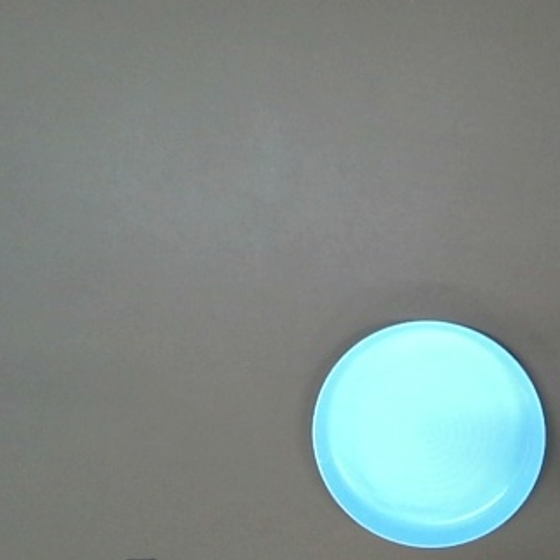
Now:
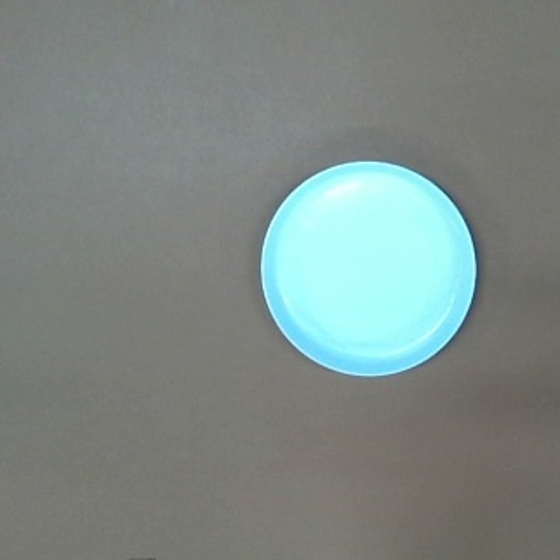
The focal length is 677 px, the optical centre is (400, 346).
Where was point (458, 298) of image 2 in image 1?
[521, 474]
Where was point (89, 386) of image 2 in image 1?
[120, 520]
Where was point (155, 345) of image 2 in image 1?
[194, 484]
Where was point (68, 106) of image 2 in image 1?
[136, 235]
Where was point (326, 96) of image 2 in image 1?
[400, 247]
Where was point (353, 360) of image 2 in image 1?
[402, 526]
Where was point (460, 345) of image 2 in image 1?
[519, 520]
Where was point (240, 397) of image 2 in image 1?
[277, 549]
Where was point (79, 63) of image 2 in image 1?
[151, 193]
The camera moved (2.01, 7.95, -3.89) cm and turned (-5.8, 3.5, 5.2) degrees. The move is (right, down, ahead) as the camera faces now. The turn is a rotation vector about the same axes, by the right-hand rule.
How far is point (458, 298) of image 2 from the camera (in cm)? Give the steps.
Match in image 1: (521, 474)
Lens distortion: small
Without the rotation = (521, 474) rotated by (5.8, -3.5, -5.2) degrees = (485, 394)
Shift in y = 394 − 298 = 96 px
Pixels from centre = 394 − 346 = 48 px
Depth = (focal length × move down − pixels from centre × move ahead) ÷ shift = (677 × 7.95 − 48 × (-3.89)) ÷ 96 = (5382.15 − (-186.72)) ÷ 96 = 5568.87 ÷ 96 = 58.0 cm
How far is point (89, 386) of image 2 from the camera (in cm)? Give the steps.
Match in image 1: (120, 520)
Lens distortion: small
Without the rotation = (120, 520) rotated by (5.8, -3.5, -5.2) degrees = (91, 479)
Shift in y = 479 − 386 = 93 px
Pixels from centre = 479 − 346 = 133 px
Depth = (focal length × move down − pixels from centre × move ahead) ÷ shift = (677 × 7.95 − 133 × (-3.89)) ÷ 93 = (5382.15 − (-517.37)) ÷ 93 = 5899.52 ÷ 93 = 63.4 cm
